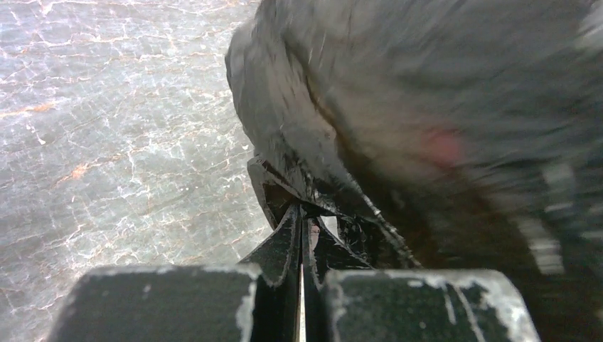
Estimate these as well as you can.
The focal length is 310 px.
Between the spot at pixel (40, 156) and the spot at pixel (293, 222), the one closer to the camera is the spot at pixel (293, 222).
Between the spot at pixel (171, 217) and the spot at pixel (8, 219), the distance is 17.0 cm.
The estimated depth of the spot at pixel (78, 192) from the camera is 38.5 cm.
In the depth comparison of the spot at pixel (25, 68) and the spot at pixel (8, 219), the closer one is the spot at pixel (8, 219).
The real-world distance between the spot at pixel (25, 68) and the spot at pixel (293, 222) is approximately 49.7 cm.
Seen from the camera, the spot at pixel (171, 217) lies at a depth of 42.3 cm.
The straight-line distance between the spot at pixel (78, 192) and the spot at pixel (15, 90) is 15.8 cm.
